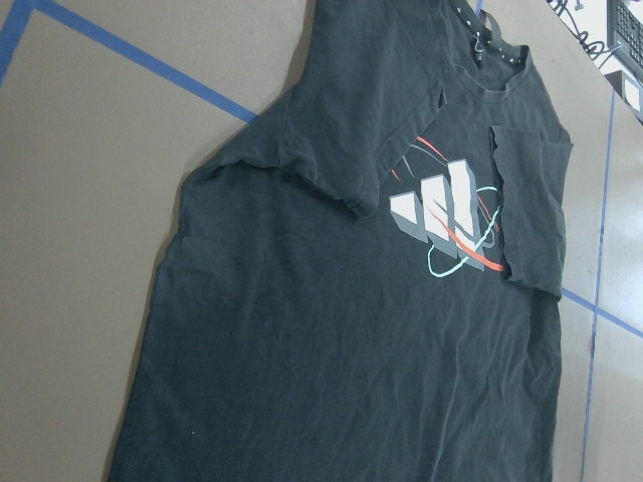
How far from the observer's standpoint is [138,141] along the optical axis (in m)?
0.303

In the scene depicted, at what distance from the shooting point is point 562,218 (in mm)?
621

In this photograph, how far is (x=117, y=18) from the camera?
0.977ft

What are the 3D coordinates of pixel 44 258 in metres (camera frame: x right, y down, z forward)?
(-0.158, 0.008, 0.266)

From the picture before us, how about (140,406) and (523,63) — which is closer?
(140,406)

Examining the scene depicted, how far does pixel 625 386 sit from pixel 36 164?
0.890 meters

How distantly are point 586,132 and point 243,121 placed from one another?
2.023ft

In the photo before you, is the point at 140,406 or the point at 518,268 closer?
the point at 140,406

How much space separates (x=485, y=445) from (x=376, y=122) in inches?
14.51

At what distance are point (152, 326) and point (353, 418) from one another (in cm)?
19.3

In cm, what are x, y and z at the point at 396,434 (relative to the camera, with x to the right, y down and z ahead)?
(6.8, 17.5, 42.8)

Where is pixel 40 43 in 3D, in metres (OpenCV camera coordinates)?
(-0.163, -0.116, 0.270)

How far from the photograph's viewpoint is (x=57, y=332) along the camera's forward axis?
0.268m

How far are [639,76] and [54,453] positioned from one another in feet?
4.610

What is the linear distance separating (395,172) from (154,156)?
0.232 meters

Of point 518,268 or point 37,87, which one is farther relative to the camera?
point 518,268

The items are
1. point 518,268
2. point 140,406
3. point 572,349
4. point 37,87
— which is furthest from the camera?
point 572,349

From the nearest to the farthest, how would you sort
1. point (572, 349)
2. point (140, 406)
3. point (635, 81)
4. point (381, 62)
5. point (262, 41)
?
point (140, 406)
point (262, 41)
point (381, 62)
point (572, 349)
point (635, 81)

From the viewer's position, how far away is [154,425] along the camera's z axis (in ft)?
0.972

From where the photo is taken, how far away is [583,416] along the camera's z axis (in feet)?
2.221

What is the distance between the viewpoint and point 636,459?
794 mm

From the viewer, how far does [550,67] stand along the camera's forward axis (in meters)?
0.670

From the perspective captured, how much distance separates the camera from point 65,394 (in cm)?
26.9
